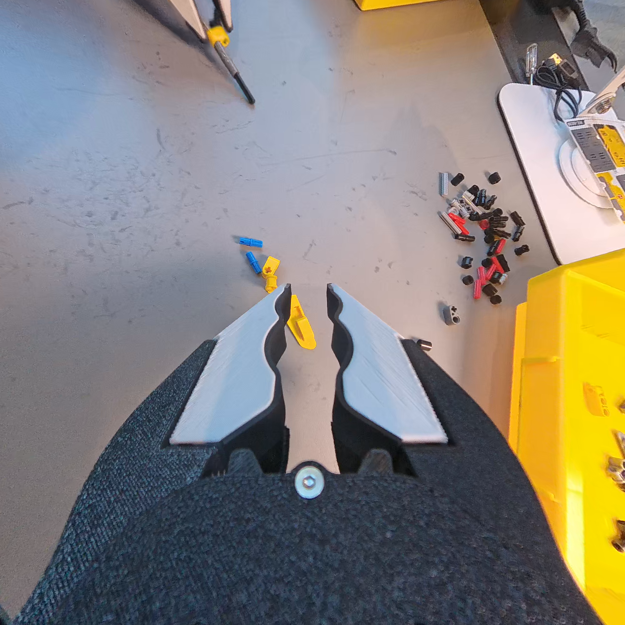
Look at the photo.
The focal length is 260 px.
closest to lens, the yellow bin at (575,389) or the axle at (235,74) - The yellow bin.
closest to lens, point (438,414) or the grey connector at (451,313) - Point (438,414).
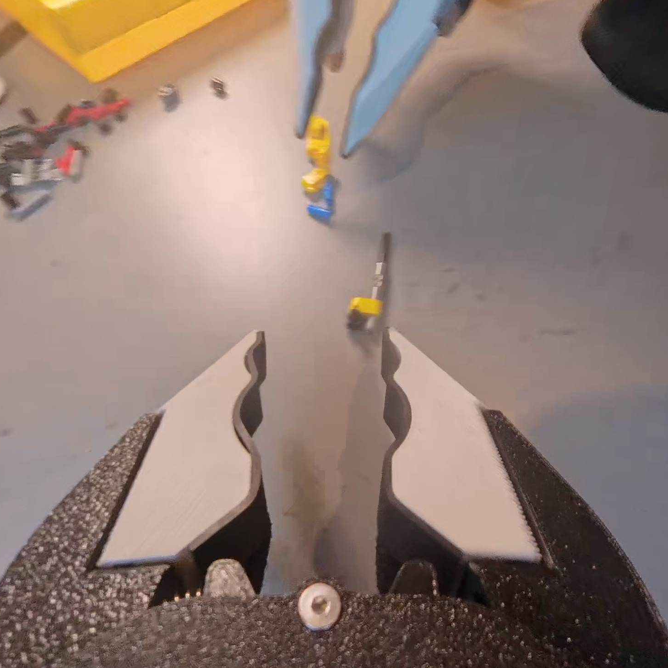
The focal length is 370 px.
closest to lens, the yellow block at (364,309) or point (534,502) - Point (534,502).
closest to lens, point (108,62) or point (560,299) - Point (560,299).
